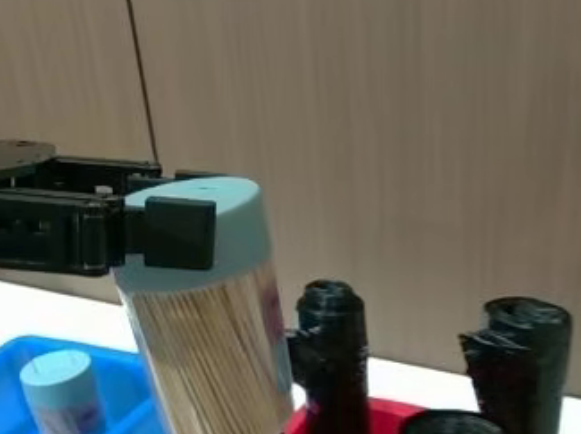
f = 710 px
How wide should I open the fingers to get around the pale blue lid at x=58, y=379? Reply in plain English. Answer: The real width of the pale blue lid at x=58, y=379 is roughly 1.9 in.
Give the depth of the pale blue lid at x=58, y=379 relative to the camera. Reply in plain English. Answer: The pale blue lid at x=58, y=379 has a depth from the camera of 19.3 in.
